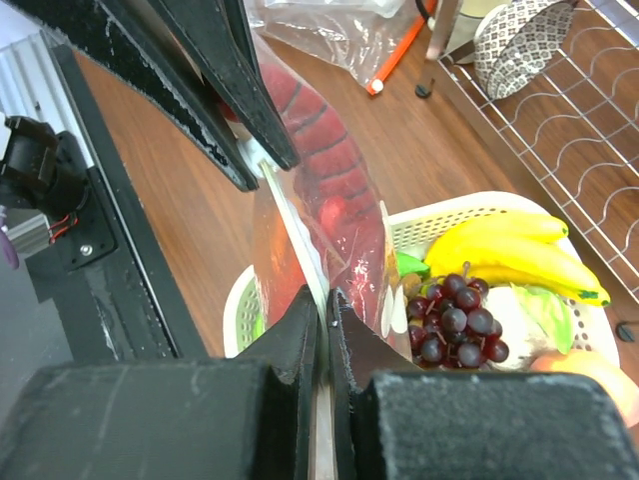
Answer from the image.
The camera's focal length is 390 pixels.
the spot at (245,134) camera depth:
0.113 m
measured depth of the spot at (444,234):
0.445 m
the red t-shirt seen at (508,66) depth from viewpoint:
red t-shirt not visible
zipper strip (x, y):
(285,215)
